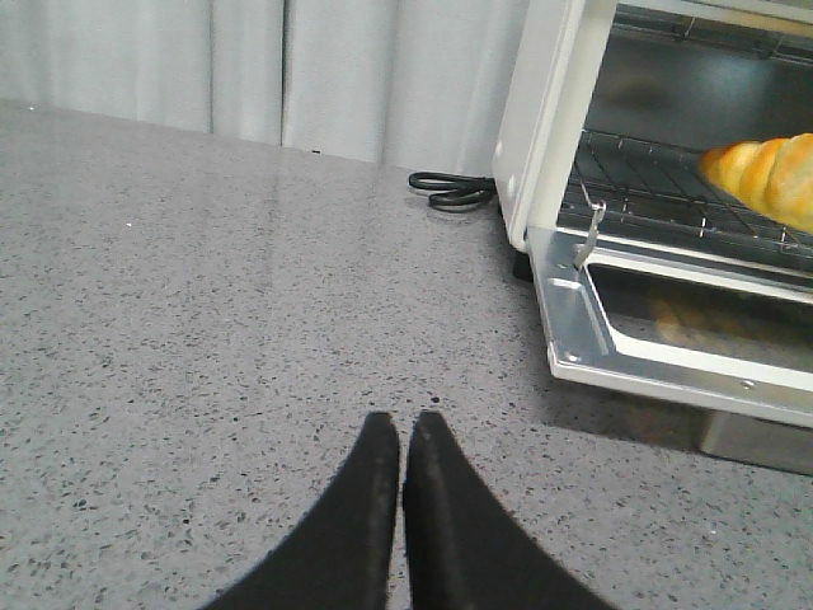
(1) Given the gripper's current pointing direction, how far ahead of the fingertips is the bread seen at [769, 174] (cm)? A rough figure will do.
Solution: About 27 cm.
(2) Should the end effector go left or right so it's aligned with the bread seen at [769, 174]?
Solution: Right.
